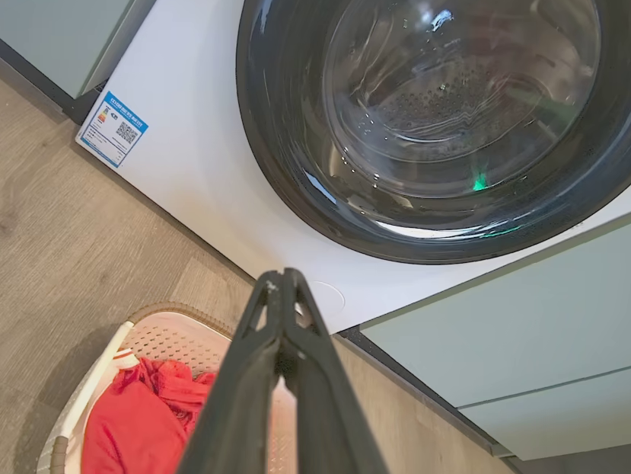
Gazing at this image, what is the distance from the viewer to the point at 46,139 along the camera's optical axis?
559 millimetres

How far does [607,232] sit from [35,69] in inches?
34.67

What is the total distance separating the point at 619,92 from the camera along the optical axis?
1.368 feet

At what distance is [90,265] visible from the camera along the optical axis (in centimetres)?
51.9

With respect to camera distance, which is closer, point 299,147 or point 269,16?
point 269,16

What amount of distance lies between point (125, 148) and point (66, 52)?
14.9cm

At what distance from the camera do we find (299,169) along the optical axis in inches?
20.03

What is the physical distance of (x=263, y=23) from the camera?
1.278ft

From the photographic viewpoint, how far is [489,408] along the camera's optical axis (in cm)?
100.4

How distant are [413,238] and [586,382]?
2.166 ft

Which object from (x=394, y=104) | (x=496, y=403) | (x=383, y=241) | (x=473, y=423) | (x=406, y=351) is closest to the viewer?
(x=394, y=104)

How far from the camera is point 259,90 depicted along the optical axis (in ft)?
1.45

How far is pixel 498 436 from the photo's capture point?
1127mm

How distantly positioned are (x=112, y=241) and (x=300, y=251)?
30.5cm

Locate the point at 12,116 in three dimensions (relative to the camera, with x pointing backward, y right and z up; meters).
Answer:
(-0.533, -0.469, 0.187)

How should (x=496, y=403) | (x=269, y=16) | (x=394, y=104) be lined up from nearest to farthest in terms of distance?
(x=269, y=16), (x=394, y=104), (x=496, y=403)

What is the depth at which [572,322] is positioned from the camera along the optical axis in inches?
28.64

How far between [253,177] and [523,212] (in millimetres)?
378

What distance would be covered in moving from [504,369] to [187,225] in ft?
2.50

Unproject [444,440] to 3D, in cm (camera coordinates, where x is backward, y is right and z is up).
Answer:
(-105.4, 35.6, -56.7)

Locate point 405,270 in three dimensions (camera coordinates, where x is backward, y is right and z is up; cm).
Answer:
(-65.1, 15.3, -5.8)

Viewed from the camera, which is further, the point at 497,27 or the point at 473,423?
the point at 473,423
